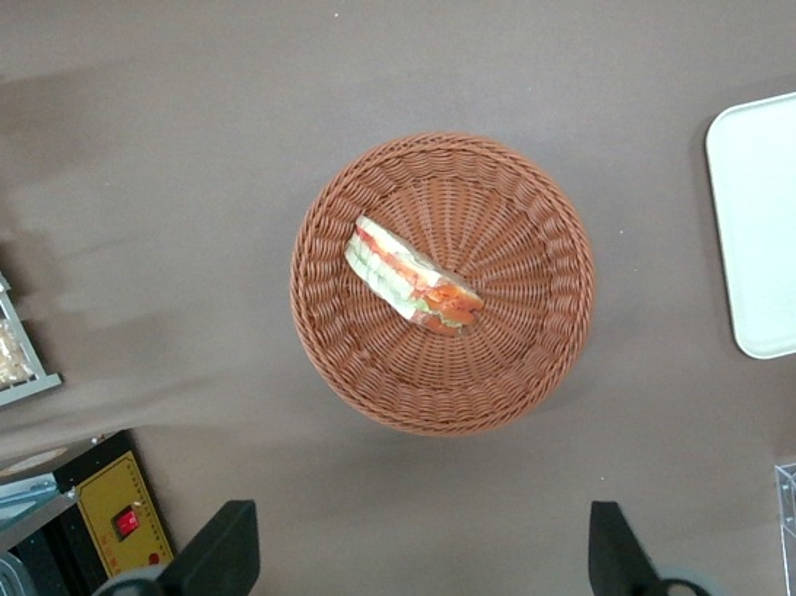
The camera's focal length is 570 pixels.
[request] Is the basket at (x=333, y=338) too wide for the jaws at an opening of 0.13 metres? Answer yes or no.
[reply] Yes
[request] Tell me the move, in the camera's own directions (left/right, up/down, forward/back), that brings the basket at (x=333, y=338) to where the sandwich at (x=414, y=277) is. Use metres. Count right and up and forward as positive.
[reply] [0.092, 0.053, -0.095]
